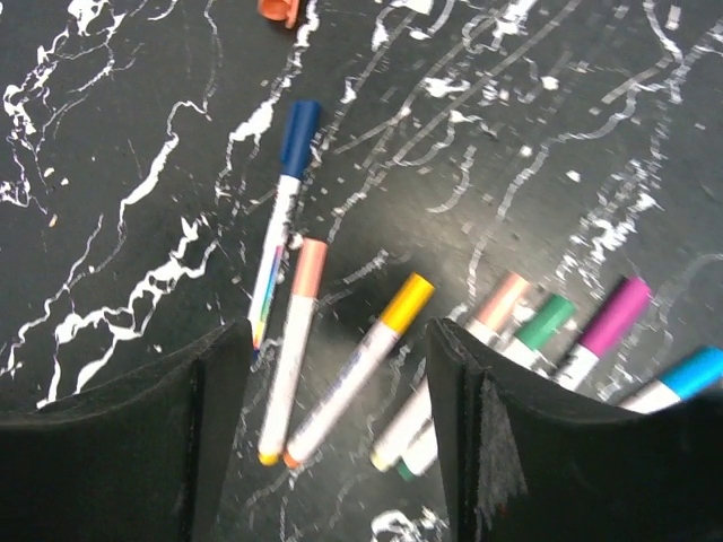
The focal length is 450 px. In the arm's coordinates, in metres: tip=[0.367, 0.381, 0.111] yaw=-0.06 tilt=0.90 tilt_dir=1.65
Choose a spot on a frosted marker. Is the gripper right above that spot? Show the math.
Frosted marker: pixel (415, 293)
Spot straight below the gripper: (369, 309)
Gap right in the picture ~ 0.024 m
Gap up in the picture ~ 0.008 m
Picture right, in the arm's axes = (cos(yaw), sin(yaw)) = (cos(-0.06), sin(-0.06)) = (0.998, -0.060)
Picture up, in the arm's axes = (-sin(yaw), cos(yaw)) = (0.060, 0.998)
Move = gap right * picture right + gap up * picture up = 0.024 * (0.998, -0.060) + 0.008 * (0.060, 0.998) = (0.024, 0.007) m
New position = tip + move = (0.367, 0.381) + (0.024, 0.007) = (0.391, 0.388) m
Length of the move = sqrt(0.024**2 + 0.007**2) = 0.025 m
Lined up (within 0.02 m)? 0.025 >= 0.02, so no
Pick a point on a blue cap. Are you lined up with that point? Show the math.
Blue cap: pixel (302, 121)
Spot straight below the gripper: (369, 309)
Gap right in the picture ~ -0.034 m
Gap up in the picture ~ 0.096 m
Picture right, in the arm's axes = (cos(yaw), sin(yaw)) = (cos(-0.06), sin(-0.06)) = (0.998, -0.060)
Picture up, in the arm's axes = (-sin(yaw), cos(yaw)) = (0.060, 0.998)
Move = gap right * picture right + gap up * picture up = -0.034 * (0.998, -0.060) + 0.096 * (0.060, 0.998) = (-0.028, 0.098) m
New position = tip + move = (0.367, 0.381) + (-0.028, 0.098) = (0.339, 0.479) m
Length of the move = sqrt((-0.028)**2 + 0.098**2) = 0.102 m
Lined up (within 0.02 m)? 0.102 >= 0.02, so no
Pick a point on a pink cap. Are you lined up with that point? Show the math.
Pink cap: pixel (624, 307)
Spot straight below the gripper: (369, 309)
Gap right in the picture ~ 0.124 m
Gap up in the picture ~ 0.002 m
Picture right, in the arm's axes = (cos(yaw), sin(yaw)) = (cos(-0.06), sin(-0.06)) = (0.998, -0.060)
Picture up, in the arm's axes = (-sin(yaw), cos(yaw)) = (0.060, 0.998)
Move = gap right * picture right + gap up * picture up = 0.124 * (0.998, -0.060) + 0.002 * (0.060, 0.998) = (0.124, -0.005) m
New position = tip + move = (0.367, 0.381) + (0.124, -0.005) = (0.491, 0.376) m
Length of the move = sqrt(0.124**2 + (-0.005)**2) = 0.124 m
Lined up (within 0.02 m)? 0.124 >= 0.02, so no
